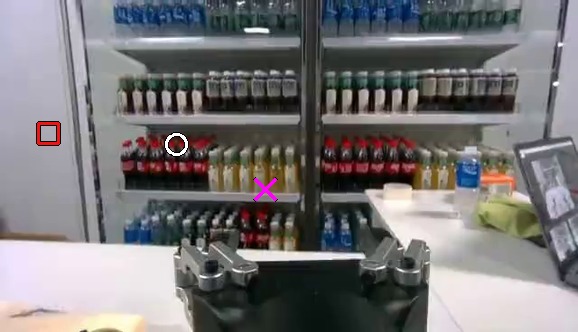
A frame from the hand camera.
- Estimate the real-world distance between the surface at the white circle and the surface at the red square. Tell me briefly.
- It comes to 1.31 m.
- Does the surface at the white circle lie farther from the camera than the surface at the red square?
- Nope.
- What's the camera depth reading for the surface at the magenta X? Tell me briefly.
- I'd estimate 1.40 m.
